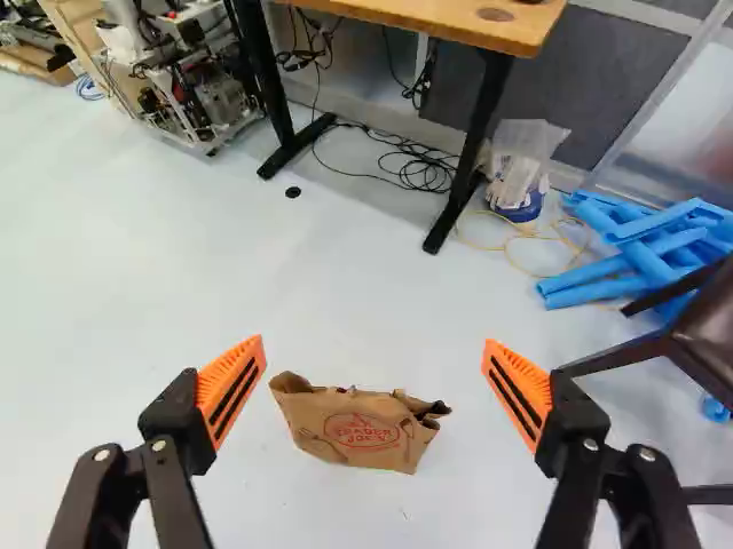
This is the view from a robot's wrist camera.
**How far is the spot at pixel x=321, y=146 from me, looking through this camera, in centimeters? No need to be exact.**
144

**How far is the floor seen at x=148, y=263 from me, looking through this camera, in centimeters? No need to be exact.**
109

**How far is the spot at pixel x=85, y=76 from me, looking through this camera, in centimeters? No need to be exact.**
184

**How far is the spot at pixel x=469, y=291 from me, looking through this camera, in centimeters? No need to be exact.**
104

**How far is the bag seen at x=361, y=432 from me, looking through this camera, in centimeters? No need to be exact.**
61

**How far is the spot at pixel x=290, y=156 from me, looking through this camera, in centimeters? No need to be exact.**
137

